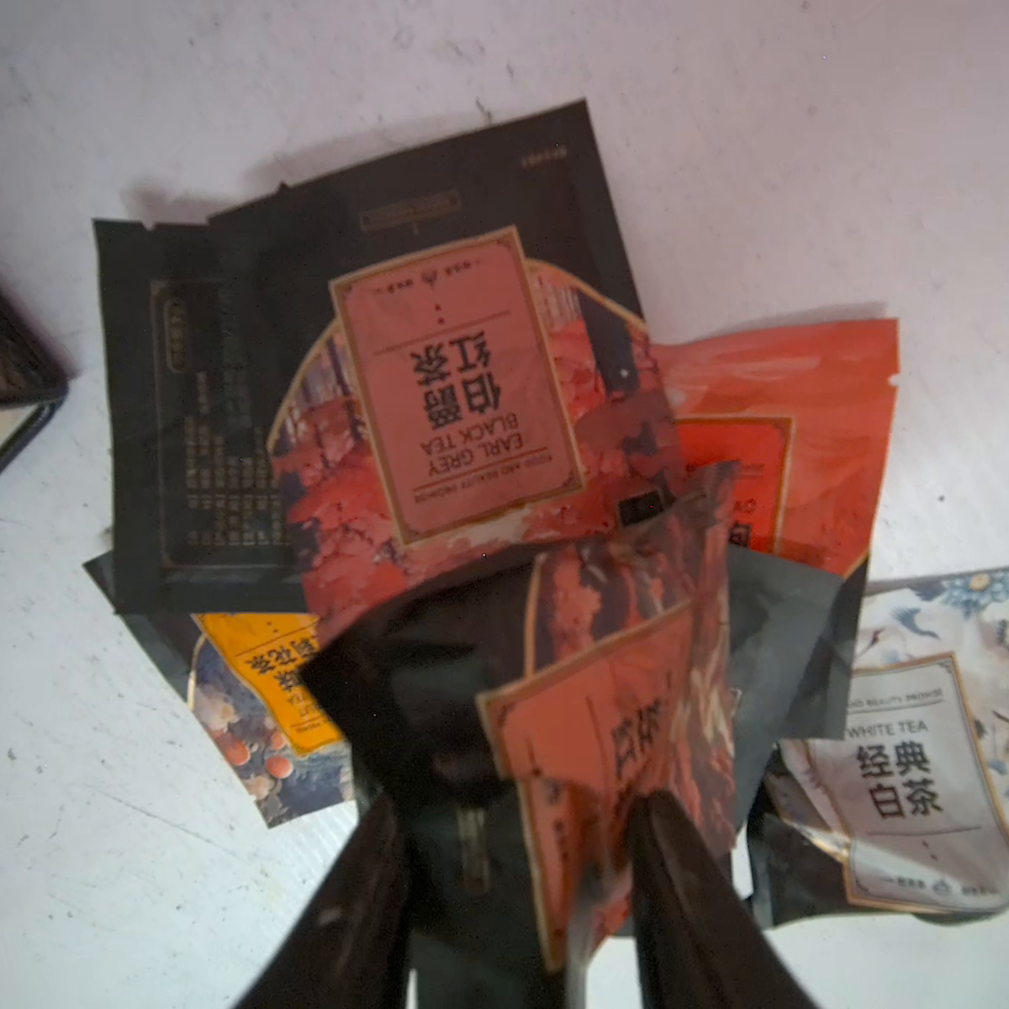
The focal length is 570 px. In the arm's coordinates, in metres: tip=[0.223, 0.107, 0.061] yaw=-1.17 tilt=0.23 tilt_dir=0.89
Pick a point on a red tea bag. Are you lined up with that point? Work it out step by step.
Red tea bag: at (610, 726)
Going straight down, the gripper lands at: (546, 827)
Offset right in the picture ~ 0.010 m
Offset up in the picture ~ 0.026 m
Picture right, in the arm's axes = (cos(yaw), sin(yaw)) = (cos(-1.17), sin(-1.17)) = (0.390, -0.921)
Picture up, in the arm's axes = (-sin(yaw), cos(yaw)) = (0.921, 0.390)
Move = offset right * picture right + offset up * picture up = 0.010 * (0.390, -0.921) + 0.026 * (0.921, 0.390) = (0.028, 0.001) m
New position = tip + move = (0.223, 0.107) + (0.028, 0.001) = (0.251, 0.108) m
Distance to move = sqrt(0.028**2 + 0.001**2) = 0.028 m
Lined up (within 0.02 m)? 0.028 >= 0.02, so no
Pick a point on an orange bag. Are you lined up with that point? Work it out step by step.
Orange bag: at (270, 674)
Going straight down, the gripper lands at: (546, 827)
Offset right in the picture ~ -0.081 m
Offset up in the picture ~ -0.008 m (measured parallel to the ground, though from here the point appears above the landing spot)
Picture right, in the arm's axes = (cos(yaw), sin(yaw)) = (cos(-1.17), sin(-1.17)) = (0.390, -0.921)
Picture up, in the arm's axes = (-sin(yaw), cos(yaw)) = (0.921, 0.390)
Move = offset right * picture right + offset up * picture up = -0.081 * (0.390, -0.921) + (-0.008) * (0.921, 0.390) = (-0.039, 0.071) m
New position = tip + move = (0.223, 0.107) + (-0.039, 0.071) = (0.184, 0.178) m
Distance to move = sqrt((-0.039)**2 + 0.071**2) = 0.081 m
Lined up (within 0.02 m)? 0.081 >= 0.02, so no
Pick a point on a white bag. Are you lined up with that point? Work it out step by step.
White bag: at (909, 752)
Going straight down, the gripper lands at: (546, 827)
Offset right in the picture ~ 0.085 m
Offset up in the picture ~ -0.018 m (measured parallel to the ground, though from here the point appears above the landing spot)
Picture right, in the arm's axes = (cos(yaw), sin(yaw)) = (cos(-1.17), sin(-1.17)) = (0.390, -0.921)
Picture up, in the arm's axes = (-sin(yaw), cos(yaw)) = (0.921, 0.390)
Move = offset right * picture right + offset up * picture up = 0.085 * (0.390, -0.921) + (-0.018) * (0.921, 0.390) = (0.017, -0.085) m
New position = tip + move = (0.223, 0.107) + (0.017, -0.085) = (0.240, 0.022) m
Distance to move = sqrt(0.017**2 + (-0.085)**2) = 0.087 m
Lined up (within 0.02 m)? 0.087 >= 0.02, so no
